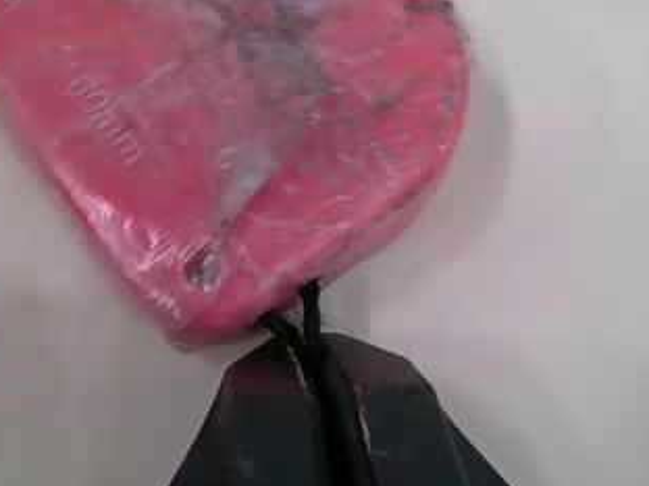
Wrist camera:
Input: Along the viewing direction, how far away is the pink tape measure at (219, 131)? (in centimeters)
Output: ~9.8 cm.
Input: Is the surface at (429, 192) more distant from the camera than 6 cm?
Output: Yes.
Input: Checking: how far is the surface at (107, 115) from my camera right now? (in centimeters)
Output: ~9.7 cm.
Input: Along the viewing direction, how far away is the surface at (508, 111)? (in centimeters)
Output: ~12.2 cm.
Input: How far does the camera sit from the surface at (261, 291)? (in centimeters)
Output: ~8.9 cm.
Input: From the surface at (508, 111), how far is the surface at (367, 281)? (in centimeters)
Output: ~3.6 cm.
